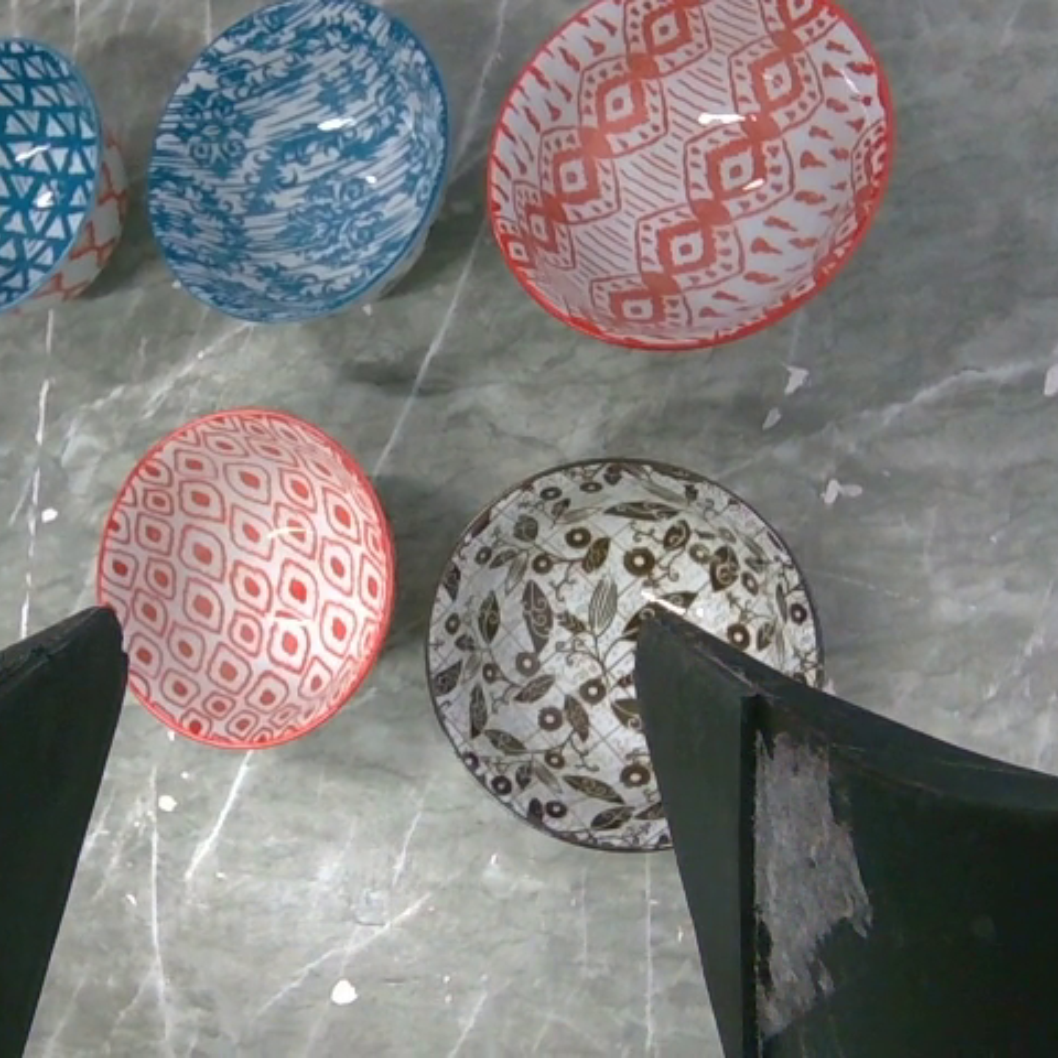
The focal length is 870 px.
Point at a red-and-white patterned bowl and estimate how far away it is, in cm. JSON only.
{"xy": [691, 155], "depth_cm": 30.3}
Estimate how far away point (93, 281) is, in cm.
39.9
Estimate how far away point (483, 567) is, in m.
0.29
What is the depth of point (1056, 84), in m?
0.28
